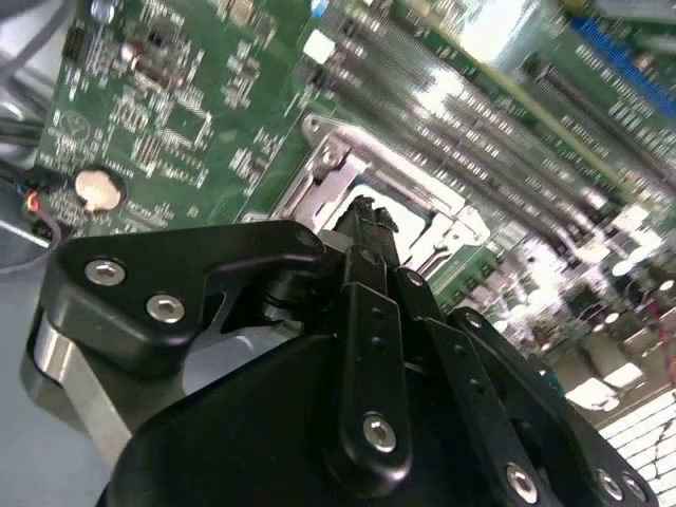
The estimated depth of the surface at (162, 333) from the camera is 2.6 in.
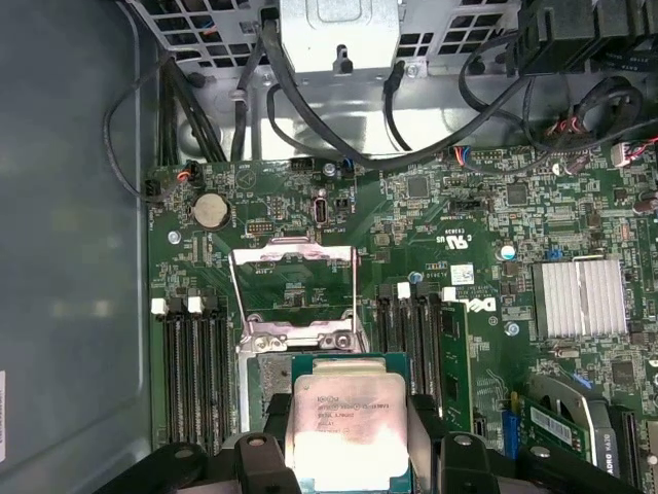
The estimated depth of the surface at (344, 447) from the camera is 5.9 in.
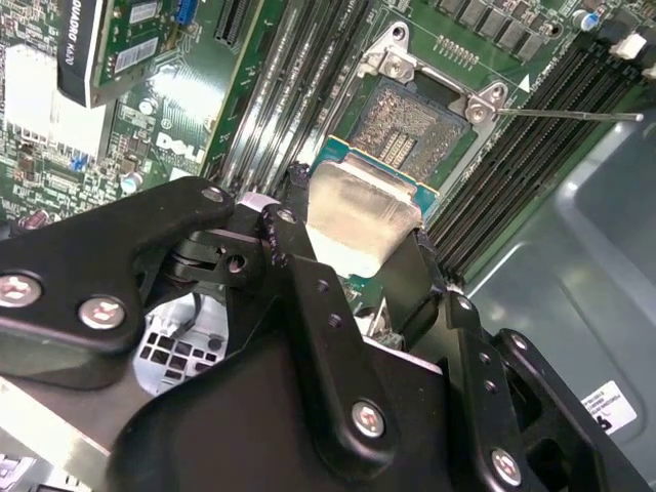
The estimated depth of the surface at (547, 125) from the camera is 7.9 in.
